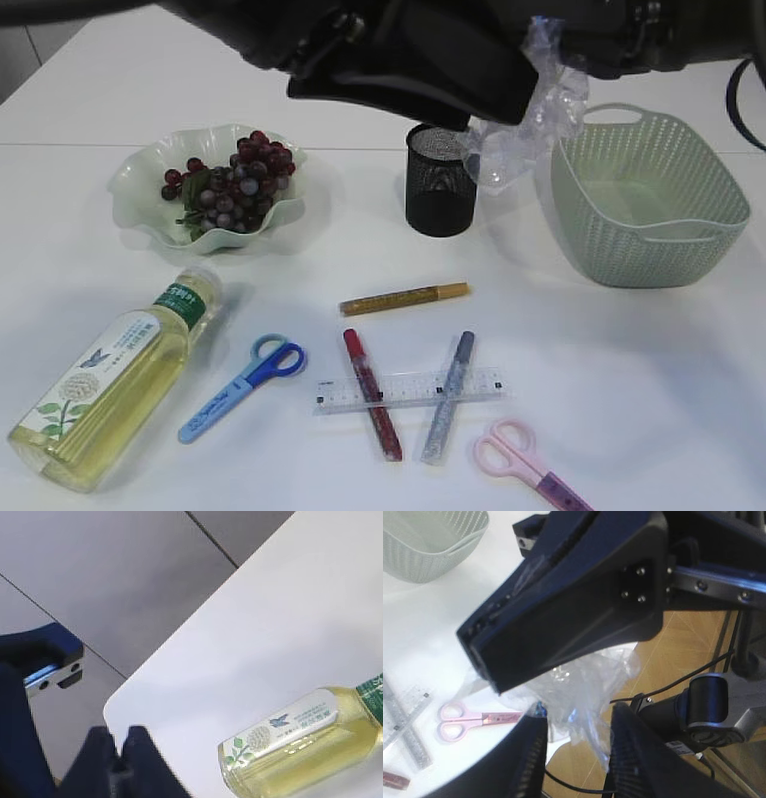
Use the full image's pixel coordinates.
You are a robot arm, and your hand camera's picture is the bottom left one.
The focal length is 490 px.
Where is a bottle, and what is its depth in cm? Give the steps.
Location: (324, 726)
Endpoints: (312, 692), (349, 766)
Size in the image = √((349 − 312)² + (766 − 692)²) = 83 px
Real size ≈ 7.5 cm
Depth = focal length × real size ÷ size in the image = 490 × 7.5 ÷ 83 = 44.3 cm
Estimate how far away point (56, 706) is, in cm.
151.0
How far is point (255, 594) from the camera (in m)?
0.770
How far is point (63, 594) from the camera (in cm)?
134.7
